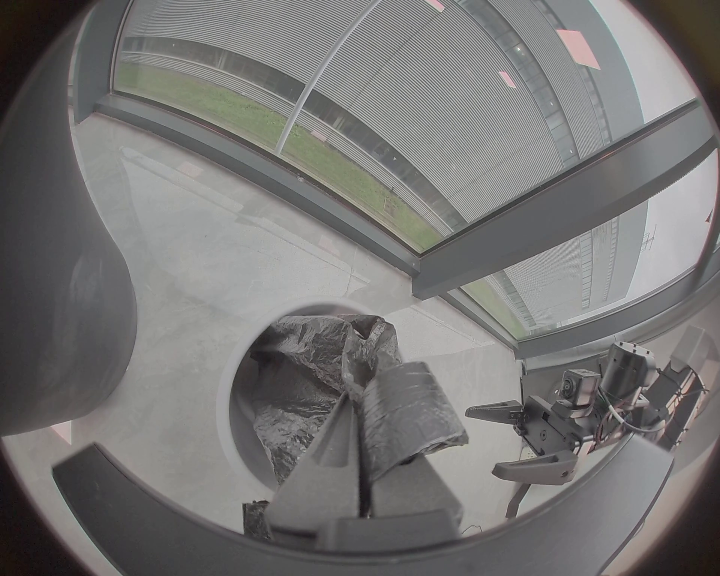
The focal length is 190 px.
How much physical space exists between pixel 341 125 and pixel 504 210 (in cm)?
52.8

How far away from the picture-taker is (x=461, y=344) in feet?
2.75

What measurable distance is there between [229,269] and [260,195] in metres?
0.24

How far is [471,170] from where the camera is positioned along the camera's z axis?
1.437 feet

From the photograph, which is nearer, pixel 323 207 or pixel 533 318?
pixel 323 207

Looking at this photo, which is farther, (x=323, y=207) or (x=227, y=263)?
(x=323, y=207)

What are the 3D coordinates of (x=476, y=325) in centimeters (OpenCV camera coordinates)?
(65.9, 20.7, 100.8)

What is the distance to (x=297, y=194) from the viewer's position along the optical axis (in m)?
0.50

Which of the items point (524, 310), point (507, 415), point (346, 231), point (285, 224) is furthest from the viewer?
point (524, 310)

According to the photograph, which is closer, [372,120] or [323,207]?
[372,120]

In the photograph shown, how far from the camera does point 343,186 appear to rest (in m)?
0.55

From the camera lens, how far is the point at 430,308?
766mm

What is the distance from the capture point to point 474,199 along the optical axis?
0.51 meters

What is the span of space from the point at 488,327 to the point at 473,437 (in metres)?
0.64

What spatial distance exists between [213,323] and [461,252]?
69.3cm

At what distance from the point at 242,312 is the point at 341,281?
271mm

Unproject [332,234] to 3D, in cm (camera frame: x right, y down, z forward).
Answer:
(-8.6, -16.7, 57.8)

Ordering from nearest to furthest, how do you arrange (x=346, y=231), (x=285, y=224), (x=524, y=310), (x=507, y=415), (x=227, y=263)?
(x=507, y=415)
(x=227, y=263)
(x=285, y=224)
(x=346, y=231)
(x=524, y=310)

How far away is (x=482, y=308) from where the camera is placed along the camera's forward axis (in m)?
1.02

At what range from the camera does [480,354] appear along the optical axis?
3.094 feet

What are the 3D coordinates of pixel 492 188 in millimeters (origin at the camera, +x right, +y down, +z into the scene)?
(385, -294, 464)

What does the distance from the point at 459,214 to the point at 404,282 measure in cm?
30.4

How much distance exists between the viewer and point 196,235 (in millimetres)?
338
